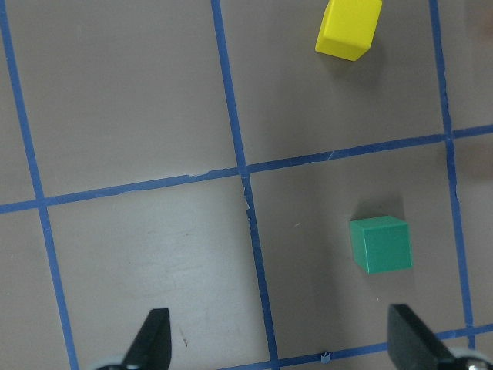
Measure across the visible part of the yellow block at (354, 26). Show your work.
Physical size ≈ 5.2 cm
Opposite edges: (323, 19), (374, 32)
Size in pixels = sqrt((374 - 323)^2 + (32 - 19)^2) = 53 px
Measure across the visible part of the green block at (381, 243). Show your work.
Physical size ≈ 5.9 cm
Opposite edges: (353, 248), (409, 240)
Size in pixels = sqrt((409 - 353)^2 + (248 - 240)^2) = 57 px
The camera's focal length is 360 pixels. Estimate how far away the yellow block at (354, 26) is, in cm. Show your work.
Distance from the camera = focal length * physical size / size in pixels = 360 * 5.2 / 53 = 35.3 cm
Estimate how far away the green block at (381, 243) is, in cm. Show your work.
Distance from the camera = focal length * physical size / size in pixels = 360 * 5.9 / 57 = 37.3 cm
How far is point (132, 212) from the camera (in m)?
0.41
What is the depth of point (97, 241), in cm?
41.6
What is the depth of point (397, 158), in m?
0.41
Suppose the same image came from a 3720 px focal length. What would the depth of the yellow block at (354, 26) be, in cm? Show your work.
Distance from the camera = focal length * physical size / size in pixels = 3720 * 5.2 / 53 = 365.0 cm
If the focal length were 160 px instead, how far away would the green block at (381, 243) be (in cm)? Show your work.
Distance from the camera = focal length * physical size / size in pixels = 160 * 5.9 / 57 = 16.6 cm
